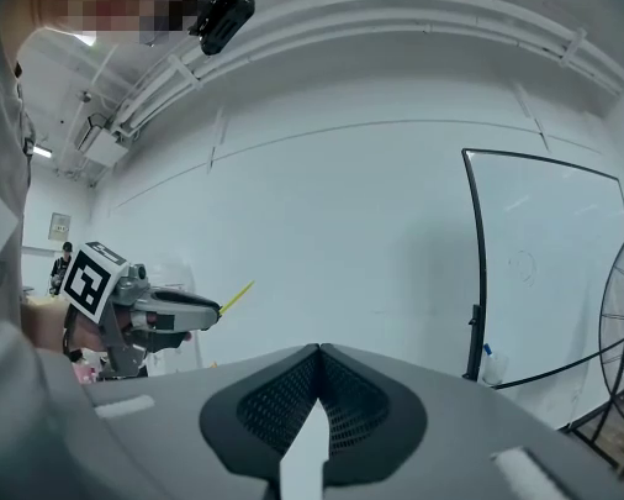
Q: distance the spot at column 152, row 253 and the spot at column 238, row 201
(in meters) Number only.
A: 1.173
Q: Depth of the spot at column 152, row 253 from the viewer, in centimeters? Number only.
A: 154.0
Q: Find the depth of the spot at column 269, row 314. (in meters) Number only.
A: 1.028
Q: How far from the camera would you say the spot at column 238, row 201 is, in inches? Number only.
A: 48.0
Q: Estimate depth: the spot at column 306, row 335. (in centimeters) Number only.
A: 93.9
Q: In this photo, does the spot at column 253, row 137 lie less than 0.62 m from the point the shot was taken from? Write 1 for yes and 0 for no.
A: 0
